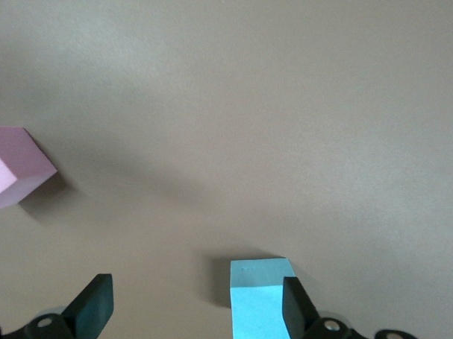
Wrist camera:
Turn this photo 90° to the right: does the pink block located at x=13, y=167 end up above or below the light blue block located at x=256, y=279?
above
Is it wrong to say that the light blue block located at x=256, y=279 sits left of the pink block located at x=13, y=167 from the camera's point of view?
yes
